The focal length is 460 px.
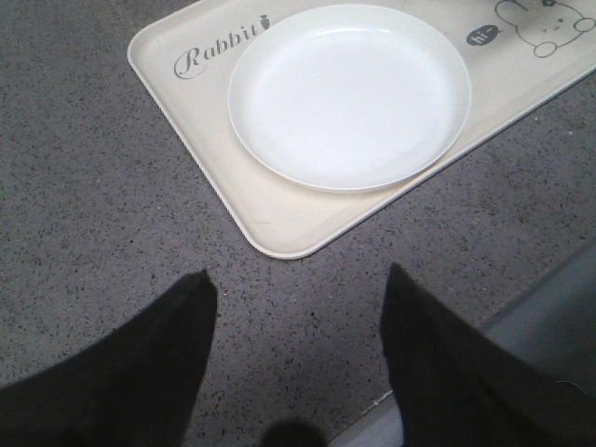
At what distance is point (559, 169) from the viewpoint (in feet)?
1.074

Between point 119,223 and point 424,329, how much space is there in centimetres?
28.4

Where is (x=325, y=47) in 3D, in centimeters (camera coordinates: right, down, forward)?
(2.3, -13.4, 39.4)

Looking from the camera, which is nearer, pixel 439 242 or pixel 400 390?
pixel 400 390

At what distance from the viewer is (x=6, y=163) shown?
368 mm

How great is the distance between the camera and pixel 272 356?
0.921ft

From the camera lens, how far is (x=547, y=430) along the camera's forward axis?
6.1 centimetres

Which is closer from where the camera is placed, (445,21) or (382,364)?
(382,364)

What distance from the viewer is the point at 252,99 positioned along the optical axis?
0.370 m

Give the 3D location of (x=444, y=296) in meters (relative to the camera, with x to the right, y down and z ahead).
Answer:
(0.092, 0.059, 0.291)

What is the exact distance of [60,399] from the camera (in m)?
0.066

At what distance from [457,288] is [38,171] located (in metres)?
0.323

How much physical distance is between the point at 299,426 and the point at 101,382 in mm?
218

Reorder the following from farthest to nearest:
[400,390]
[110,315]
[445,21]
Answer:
1. [445,21]
2. [110,315]
3. [400,390]

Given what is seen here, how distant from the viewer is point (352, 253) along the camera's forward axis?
12.14 inches

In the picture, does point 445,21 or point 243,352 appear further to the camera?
point 445,21

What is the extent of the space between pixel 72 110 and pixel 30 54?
3.59 inches

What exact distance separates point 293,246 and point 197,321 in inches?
7.99

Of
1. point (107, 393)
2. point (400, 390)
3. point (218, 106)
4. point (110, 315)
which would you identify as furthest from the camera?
point (218, 106)

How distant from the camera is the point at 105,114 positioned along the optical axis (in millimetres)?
384

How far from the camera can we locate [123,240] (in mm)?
326

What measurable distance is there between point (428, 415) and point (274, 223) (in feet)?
0.776

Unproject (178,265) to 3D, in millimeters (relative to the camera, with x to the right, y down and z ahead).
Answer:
(-83, 43, 314)
